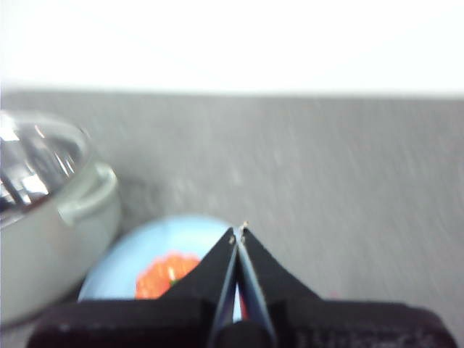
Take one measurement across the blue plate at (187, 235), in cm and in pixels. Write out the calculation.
Physical span: about 18.4 cm
Edges: (79, 296), (211, 218)
Span in the image = sqrt((211 - 79)^2 + (296 - 218)^2) = 153 px
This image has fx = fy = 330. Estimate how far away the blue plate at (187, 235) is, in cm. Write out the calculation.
Distance from the camera = focal length * physical span / span in the image = 330 * 18.4 / 153 = 39.7 cm
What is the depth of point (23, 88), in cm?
93.5
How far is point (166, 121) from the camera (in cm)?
70.9
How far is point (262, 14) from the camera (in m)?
0.69
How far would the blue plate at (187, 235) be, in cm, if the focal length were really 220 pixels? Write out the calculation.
Distance from the camera = focal length * physical span / span in the image = 220 * 18.4 / 153 = 26.5 cm
